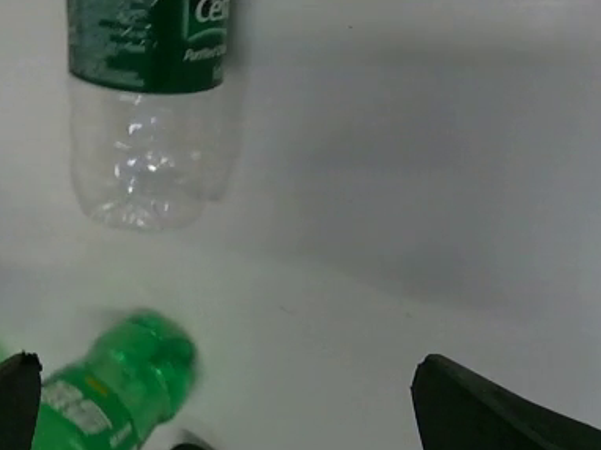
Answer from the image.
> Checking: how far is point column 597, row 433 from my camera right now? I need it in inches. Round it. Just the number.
4
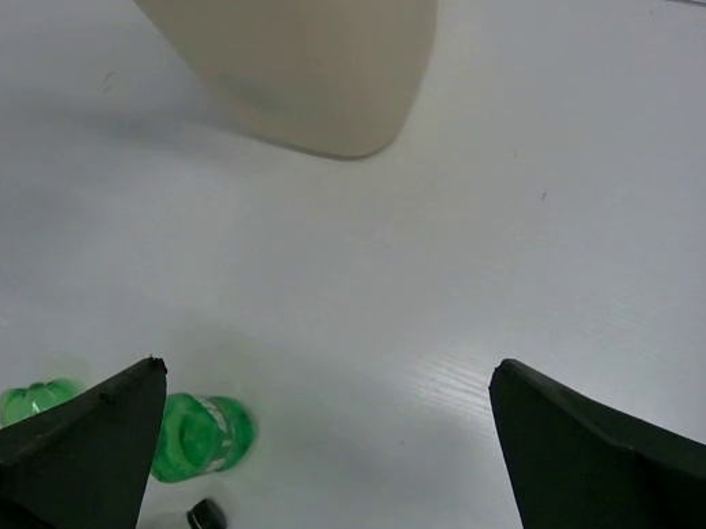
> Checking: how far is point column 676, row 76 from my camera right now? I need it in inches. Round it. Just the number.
19
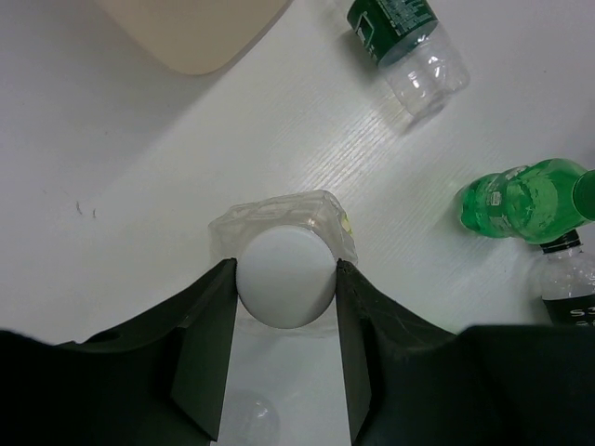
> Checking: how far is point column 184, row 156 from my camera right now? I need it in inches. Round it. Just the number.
14
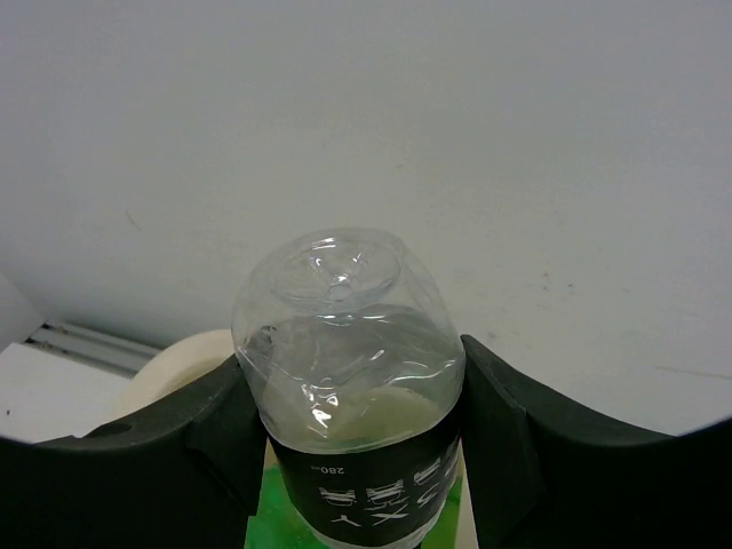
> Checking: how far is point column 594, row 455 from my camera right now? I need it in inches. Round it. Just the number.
2
